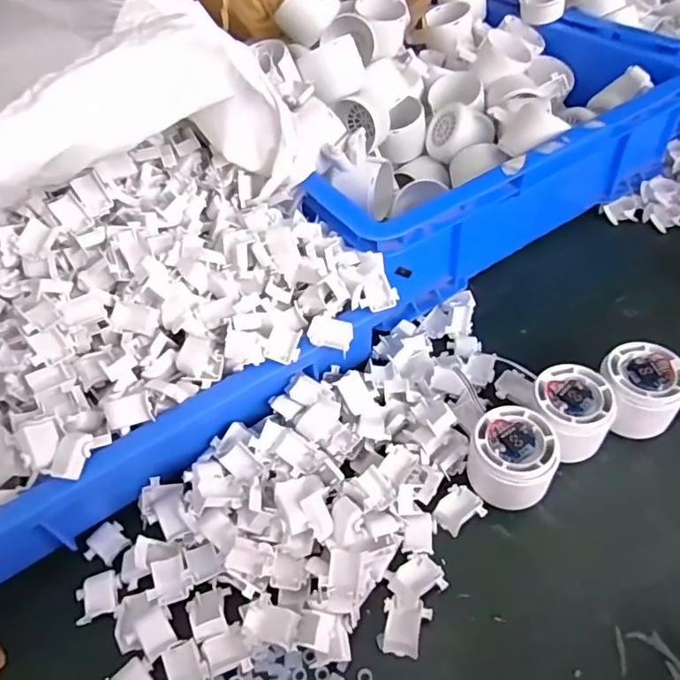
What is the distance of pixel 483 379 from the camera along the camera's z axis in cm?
45.4

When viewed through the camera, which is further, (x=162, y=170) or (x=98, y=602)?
(x=162, y=170)

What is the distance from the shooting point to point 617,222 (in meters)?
0.59

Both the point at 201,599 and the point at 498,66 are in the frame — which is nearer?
the point at 201,599

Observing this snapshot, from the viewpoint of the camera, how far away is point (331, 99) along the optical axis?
0.53 metres

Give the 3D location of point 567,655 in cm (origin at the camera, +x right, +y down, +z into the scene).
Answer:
(13.7, 19.0, 33.4)

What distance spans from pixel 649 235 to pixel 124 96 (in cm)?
52.0

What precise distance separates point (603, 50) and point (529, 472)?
0.51 metres

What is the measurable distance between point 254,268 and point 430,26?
437mm

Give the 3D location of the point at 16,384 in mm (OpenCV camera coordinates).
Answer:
(-220, 30, 377)

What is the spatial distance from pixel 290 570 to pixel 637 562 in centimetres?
23.0

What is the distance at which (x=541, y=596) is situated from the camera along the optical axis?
14.06 inches

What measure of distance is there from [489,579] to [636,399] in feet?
0.54

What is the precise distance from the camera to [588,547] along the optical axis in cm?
37.7

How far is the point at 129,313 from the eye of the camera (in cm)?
40.7

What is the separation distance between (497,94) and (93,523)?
570mm

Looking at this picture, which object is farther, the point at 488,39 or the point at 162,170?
the point at 488,39

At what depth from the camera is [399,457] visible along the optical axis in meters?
0.40

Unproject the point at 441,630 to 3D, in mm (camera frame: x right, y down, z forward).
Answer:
(63, 182, 347)

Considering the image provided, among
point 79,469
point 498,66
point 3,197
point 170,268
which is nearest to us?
point 3,197

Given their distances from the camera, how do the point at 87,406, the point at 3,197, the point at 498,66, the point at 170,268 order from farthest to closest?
1. the point at 498,66
2. the point at 170,268
3. the point at 87,406
4. the point at 3,197

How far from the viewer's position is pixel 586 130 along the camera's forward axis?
0.49 meters

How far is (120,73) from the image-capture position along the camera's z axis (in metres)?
0.32
